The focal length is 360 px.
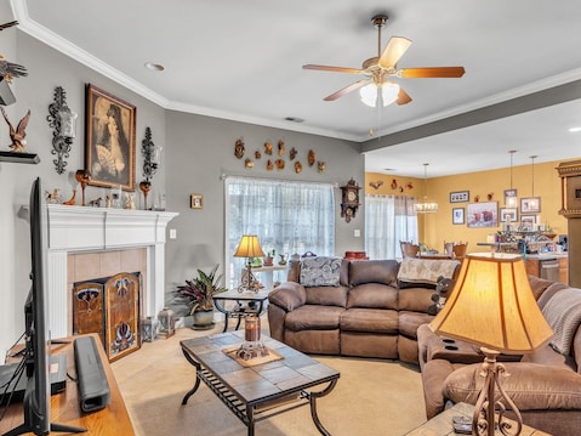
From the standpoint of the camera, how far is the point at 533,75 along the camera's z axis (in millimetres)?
3433

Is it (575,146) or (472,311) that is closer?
(472,311)

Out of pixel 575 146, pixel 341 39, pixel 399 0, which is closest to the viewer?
pixel 399 0

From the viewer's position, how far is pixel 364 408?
2462mm

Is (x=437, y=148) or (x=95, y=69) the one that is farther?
(x=437, y=148)

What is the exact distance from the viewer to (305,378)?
76.6 inches

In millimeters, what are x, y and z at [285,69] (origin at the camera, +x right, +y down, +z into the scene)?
(-31, -1411, 3543)

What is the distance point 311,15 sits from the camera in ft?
8.56

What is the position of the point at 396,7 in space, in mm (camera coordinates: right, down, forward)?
(728, -1427, 2473)

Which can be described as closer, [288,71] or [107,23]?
[107,23]

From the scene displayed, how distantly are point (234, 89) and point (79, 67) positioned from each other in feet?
4.68

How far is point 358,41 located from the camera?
116 inches

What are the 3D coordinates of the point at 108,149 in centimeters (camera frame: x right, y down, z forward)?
(-178, -66, 378)

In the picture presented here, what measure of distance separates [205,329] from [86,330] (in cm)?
139

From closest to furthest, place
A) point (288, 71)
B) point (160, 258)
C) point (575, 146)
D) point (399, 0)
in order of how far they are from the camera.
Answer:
1. point (399, 0)
2. point (288, 71)
3. point (160, 258)
4. point (575, 146)

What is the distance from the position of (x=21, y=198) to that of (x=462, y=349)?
3.30 metres

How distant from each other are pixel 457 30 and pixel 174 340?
4.04 metres

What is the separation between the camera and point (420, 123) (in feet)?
16.4

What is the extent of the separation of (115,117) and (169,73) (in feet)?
2.33

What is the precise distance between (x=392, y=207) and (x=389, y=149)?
299 cm

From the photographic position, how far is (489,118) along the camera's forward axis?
162 inches

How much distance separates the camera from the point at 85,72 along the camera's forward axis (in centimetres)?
355

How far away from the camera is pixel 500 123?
422 centimetres
